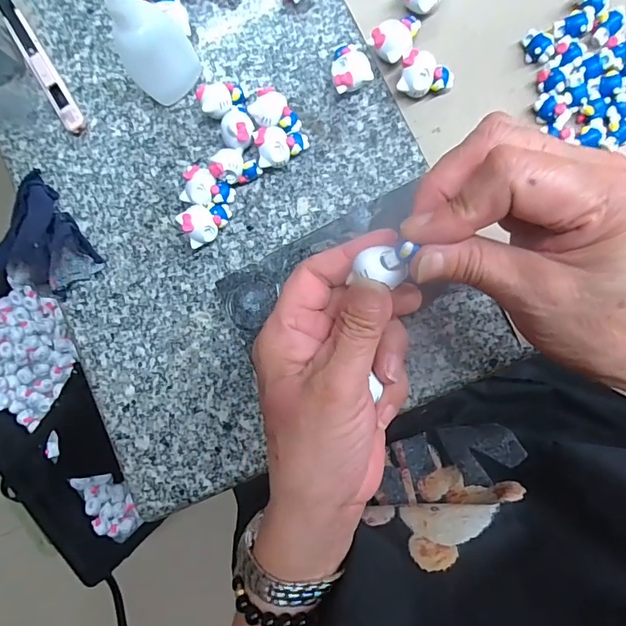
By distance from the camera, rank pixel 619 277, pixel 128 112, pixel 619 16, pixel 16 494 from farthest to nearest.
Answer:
pixel 16 494
pixel 128 112
pixel 619 16
pixel 619 277

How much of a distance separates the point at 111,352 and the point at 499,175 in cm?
27.3

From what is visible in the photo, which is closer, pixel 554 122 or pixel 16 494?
pixel 554 122

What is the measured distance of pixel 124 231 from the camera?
318 millimetres

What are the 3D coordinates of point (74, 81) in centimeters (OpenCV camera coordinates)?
(-18.3, -17.7, 33.2)

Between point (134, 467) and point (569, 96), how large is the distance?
1.227ft

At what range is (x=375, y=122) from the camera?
11.95 inches

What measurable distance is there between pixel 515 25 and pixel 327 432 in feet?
0.969

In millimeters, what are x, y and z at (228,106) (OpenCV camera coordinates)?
(-58, -141, 298)

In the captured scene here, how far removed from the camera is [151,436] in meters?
0.305

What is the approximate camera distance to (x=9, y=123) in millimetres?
336

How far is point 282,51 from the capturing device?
31.5 centimetres

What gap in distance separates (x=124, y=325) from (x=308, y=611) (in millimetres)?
215

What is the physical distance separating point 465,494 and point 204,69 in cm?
33.7

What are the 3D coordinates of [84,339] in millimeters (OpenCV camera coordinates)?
(-166, 19, 314)

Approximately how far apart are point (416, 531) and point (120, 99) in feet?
1.161

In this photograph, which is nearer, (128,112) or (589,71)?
(589,71)

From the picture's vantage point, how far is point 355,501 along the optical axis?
0.206 meters

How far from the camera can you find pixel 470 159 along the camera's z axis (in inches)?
6.84

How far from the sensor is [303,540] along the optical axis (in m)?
0.196

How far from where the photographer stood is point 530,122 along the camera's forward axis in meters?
0.290

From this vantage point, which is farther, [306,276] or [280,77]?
[280,77]

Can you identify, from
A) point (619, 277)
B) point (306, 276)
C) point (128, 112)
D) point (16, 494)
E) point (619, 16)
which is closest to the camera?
point (619, 277)
